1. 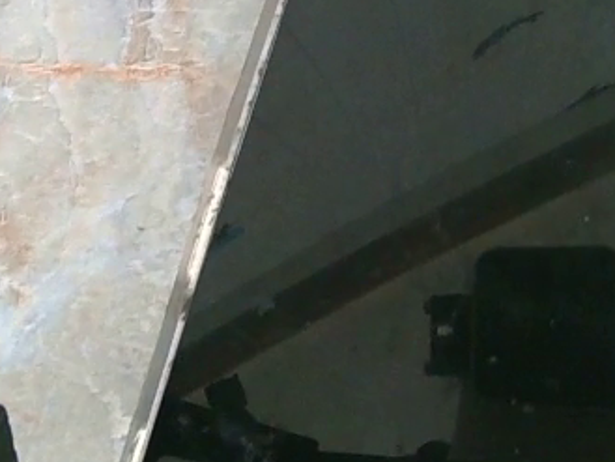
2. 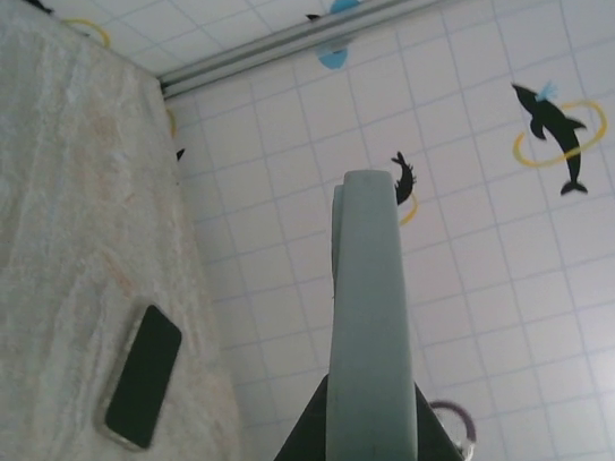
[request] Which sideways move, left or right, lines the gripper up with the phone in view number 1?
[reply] Right.
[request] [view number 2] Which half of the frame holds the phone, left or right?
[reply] Left.
